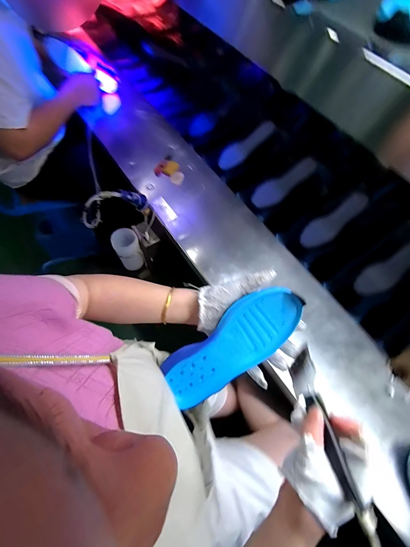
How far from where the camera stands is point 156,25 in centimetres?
148.4

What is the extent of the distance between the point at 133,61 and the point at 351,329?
1.397 metres

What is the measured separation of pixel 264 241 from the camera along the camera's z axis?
0.736 m

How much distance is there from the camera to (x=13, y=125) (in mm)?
691

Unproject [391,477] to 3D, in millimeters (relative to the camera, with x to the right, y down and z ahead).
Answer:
(357, 389, 497)

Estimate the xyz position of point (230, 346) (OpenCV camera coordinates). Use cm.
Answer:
(3.8, 11.2, 39.8)

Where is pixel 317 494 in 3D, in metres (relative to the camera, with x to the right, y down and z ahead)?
(0.103, 0.203, 0.240)

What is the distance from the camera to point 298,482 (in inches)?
9.74

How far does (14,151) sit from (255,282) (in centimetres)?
84.9

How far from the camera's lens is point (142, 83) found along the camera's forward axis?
1.079m

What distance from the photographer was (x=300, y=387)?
0.299m

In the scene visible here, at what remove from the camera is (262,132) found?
0.895 metres

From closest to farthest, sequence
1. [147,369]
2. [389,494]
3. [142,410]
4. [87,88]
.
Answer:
[142,410] < [147,369] < [389,494] < [87,88]

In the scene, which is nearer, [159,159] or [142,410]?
[142,410]

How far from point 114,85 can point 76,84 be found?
22.4 centimetres

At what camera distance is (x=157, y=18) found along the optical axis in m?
1.480

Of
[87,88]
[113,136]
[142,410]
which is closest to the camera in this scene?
[142,410]

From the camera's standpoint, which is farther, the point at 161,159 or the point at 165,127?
the point at 165,127

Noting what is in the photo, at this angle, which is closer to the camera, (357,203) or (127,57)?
(357,203)

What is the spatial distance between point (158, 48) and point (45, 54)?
1.701ft

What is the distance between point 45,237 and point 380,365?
4.399 ft

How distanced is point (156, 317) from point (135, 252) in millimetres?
410

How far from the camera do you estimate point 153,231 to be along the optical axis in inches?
31.02
